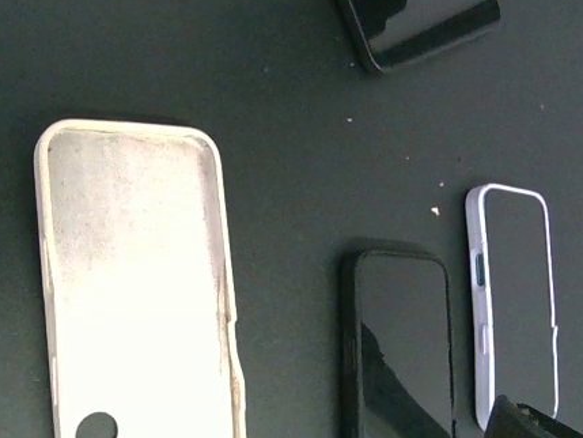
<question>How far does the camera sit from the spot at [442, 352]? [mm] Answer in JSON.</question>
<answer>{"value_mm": 299}</answer>
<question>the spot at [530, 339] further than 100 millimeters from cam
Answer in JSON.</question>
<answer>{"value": true}</answer>
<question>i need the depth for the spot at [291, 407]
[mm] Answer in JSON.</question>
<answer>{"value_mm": 245}</answer>
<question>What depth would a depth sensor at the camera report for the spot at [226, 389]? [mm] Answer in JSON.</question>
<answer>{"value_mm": 223}</answer>
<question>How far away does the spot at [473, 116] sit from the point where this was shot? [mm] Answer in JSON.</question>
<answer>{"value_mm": 361}</answer>
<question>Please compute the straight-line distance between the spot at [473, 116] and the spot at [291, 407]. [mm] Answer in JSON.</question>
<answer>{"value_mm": 224}</answer>
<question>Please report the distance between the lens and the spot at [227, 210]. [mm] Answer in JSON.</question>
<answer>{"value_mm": 239}</answer>
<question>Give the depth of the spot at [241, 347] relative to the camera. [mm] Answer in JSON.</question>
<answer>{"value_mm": 233}</answer>
